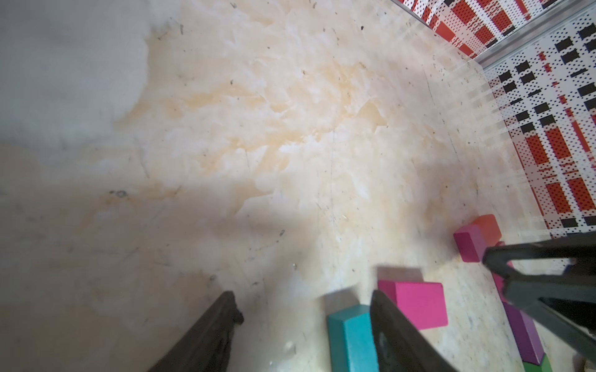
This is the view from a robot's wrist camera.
Q: quick check: the bright magenta block near 419,298 left or right of the tool tip
A: Right, judging by the image.
Q: Please state the horizontal and vertical adjustment that aligns the gripper's axis with the teal block near 348,323.
A: 2.6cm to the right and 2.7cm down, roughly.
Q: Does the end effector have to travel left to line up with the purple block near 526,337? True or false?
A: false
Q: Robot self-check: advance 10cm in gripper direction; still short of the purple block near 526,337? True or false?
A: false
Q: Is the bright magenta block near 419,298 still farther away than 1cm along the line the tool tip is pointing? True or false?
A: true
